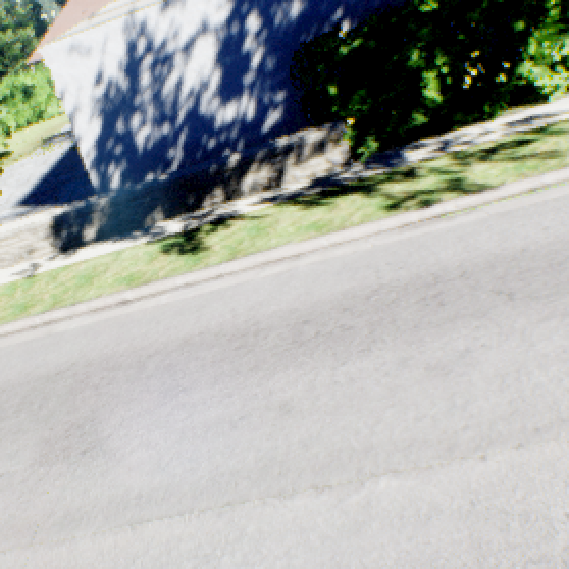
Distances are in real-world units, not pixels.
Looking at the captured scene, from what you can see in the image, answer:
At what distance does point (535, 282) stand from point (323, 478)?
3.08 m

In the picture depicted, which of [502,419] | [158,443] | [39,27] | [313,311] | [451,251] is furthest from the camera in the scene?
[39,27]

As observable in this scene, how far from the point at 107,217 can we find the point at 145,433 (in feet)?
20.7

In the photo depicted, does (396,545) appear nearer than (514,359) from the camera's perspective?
Yes

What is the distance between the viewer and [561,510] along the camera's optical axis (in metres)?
4.17

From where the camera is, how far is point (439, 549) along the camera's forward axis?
4040 mm

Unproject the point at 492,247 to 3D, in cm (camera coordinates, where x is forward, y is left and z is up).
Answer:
(757, -208, 37)

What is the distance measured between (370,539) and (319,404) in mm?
1527

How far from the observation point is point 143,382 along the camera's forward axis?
258 inches

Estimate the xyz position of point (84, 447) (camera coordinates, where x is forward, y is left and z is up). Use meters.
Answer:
(5.68, 1.84, -1.50)

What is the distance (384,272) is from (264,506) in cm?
367

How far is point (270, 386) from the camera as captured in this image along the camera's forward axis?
19.6 feet

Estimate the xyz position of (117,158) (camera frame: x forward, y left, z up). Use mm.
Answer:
(14262, 3805, 2835)

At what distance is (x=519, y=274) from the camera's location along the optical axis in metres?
6.90

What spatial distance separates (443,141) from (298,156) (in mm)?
2243

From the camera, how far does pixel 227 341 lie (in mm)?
6964

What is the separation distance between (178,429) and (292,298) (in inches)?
95.1

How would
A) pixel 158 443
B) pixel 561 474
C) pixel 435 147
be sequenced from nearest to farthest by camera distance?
pixel 561 474 → pixel 158 443 → pixel 435 147

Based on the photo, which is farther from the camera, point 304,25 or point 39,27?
point 39,27

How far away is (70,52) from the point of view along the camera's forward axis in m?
13.3

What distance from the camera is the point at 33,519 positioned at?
16.1ft

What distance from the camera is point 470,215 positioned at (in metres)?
8.55
